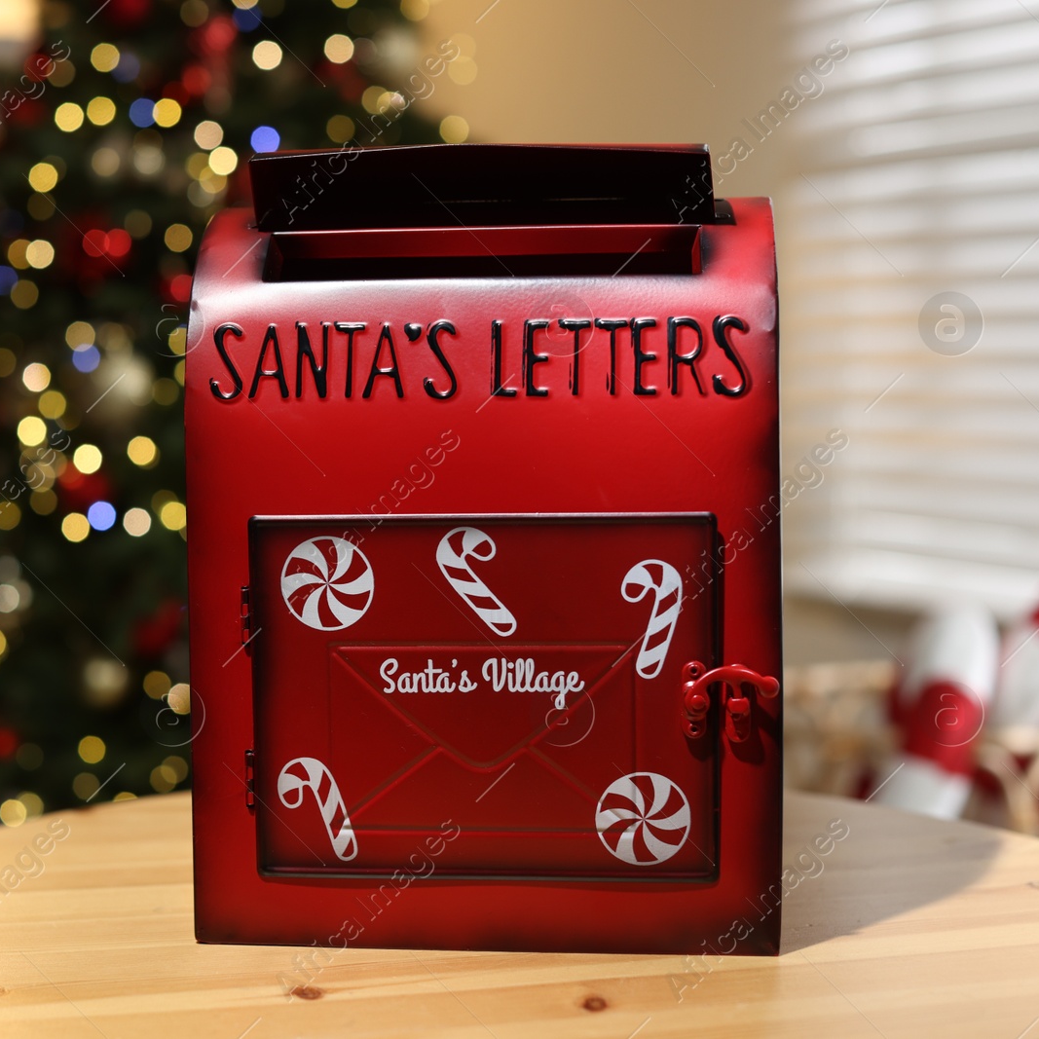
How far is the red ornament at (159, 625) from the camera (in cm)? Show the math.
Opposite edges: (137, 652), (183, 606)
True size ≈ 10.2 cm
Apparent size = √((183 − 137)² + (652 − 606)²) = 65 px
Focal length ≈ 1330 px
Depth = focal length × true size ÷ apparent size = 1330 × 10.2 ÷ 65 = 208.7 cm
